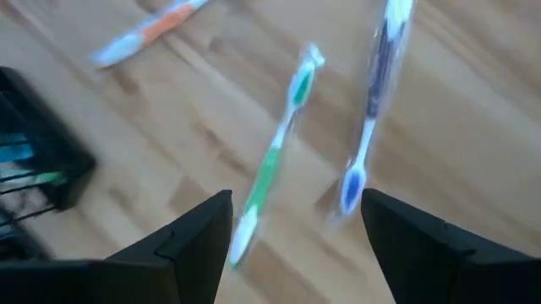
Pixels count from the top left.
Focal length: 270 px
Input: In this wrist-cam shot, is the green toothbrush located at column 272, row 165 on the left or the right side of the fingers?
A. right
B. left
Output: B.
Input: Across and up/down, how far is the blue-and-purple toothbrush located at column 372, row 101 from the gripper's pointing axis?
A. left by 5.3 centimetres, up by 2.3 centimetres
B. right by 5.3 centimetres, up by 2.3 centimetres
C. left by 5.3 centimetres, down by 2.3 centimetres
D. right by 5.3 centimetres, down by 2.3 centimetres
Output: B.
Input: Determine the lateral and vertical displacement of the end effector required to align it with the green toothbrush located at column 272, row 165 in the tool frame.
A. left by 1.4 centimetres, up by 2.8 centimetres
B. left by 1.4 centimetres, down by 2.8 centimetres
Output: B.
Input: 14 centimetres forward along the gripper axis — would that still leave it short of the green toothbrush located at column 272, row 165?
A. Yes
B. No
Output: B.
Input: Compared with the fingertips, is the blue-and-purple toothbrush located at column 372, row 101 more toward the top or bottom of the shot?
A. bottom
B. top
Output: B.
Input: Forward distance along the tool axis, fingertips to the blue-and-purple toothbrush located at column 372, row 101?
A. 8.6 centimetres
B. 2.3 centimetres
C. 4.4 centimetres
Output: A.
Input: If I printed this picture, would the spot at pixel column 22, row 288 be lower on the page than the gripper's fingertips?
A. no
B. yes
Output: B.
